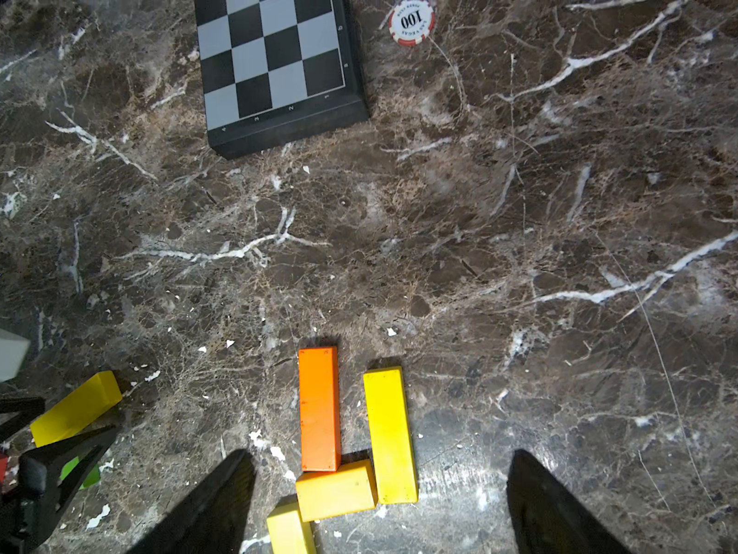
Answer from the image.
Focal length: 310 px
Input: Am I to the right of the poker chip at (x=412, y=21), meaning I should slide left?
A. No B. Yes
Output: A.
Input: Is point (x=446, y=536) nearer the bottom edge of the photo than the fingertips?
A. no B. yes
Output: B.
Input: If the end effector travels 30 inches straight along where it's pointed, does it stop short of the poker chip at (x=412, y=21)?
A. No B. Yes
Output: A.
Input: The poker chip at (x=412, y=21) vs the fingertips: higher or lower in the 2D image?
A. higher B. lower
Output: A.
